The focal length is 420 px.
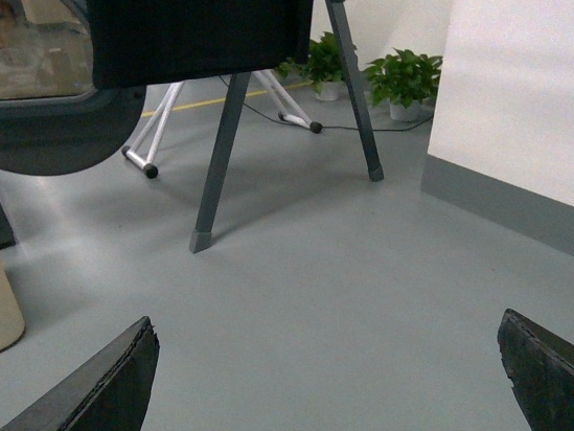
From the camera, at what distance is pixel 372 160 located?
1324 millimetres

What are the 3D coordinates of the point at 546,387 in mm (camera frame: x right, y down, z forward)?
(52, 35, 83)

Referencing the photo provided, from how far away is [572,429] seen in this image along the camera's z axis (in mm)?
77

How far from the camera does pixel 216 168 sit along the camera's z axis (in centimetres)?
99.2

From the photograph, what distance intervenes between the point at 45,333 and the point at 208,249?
391mm

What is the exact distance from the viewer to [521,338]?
9.0cm

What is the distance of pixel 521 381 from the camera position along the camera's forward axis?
90 millimetres

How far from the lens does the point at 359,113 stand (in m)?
1.245

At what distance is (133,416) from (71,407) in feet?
0.066

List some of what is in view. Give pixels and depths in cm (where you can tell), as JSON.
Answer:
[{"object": "white wheeled stand", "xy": [153, 137]}, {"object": "rack leg", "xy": [223, 141], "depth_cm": 97.2}]

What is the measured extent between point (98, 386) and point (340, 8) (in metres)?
1.170

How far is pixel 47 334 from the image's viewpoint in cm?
83.2

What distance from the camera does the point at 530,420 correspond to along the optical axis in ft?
0.287

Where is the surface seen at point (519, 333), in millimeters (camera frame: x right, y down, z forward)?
(51, 26, 91)
